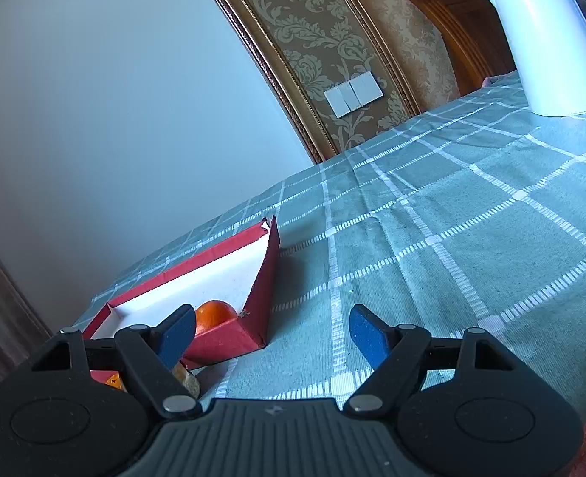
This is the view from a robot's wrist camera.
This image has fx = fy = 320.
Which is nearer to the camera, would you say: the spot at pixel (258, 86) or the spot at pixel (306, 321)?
The spot at pixel (306, 321).
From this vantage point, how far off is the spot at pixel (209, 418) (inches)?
Around 2.0 inches.
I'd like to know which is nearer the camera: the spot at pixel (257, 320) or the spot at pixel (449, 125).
The spot at pixel (257, 320).
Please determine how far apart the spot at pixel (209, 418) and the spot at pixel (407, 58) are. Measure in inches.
Around 45.3 inches.
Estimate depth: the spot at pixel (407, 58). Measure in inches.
Around 35.9 inches.
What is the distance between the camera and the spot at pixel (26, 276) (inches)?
Around 35.6 inches.
